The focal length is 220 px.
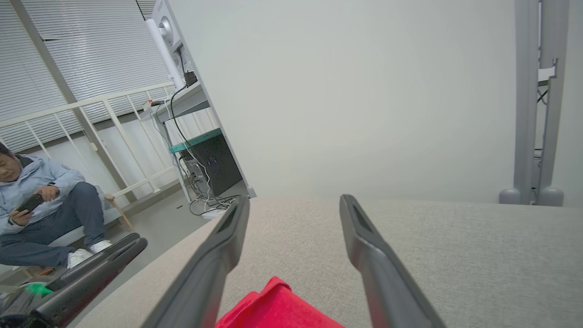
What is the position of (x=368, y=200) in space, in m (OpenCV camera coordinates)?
(0.150, 0.036, 0.429)

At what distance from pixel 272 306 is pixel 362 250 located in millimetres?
142

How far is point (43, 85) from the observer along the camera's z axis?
1.961 metres

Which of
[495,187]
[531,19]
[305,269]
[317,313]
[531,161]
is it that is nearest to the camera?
[317,313]

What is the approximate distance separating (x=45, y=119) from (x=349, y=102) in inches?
110.22

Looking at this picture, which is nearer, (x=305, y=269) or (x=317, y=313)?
(x=317, y=313)

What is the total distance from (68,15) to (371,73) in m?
3.076

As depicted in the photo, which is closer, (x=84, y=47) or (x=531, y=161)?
(x=531, y=161)

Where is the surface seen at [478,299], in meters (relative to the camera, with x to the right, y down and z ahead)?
(0.165, 0.102, 0.188)

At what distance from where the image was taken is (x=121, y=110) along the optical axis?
2.379m

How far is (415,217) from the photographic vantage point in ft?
1.061

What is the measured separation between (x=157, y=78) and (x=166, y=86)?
0.160 m

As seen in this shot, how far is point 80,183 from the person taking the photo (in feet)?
5.677

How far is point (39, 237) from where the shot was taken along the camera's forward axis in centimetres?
160.8

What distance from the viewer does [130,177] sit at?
97.12 inches

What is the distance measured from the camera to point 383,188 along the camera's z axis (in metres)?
0.697

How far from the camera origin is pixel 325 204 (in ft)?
1.512

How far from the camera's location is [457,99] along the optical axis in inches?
19.22

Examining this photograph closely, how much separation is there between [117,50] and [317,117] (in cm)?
279.9

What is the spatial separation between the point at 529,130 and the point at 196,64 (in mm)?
1068

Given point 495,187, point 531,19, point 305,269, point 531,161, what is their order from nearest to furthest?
point 305,269 → point 531,19 → point 531,161 → point 495,187

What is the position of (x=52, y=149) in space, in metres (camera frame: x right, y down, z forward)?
(-2.238, -0.303, 2.023)

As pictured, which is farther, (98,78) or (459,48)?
(98,78)
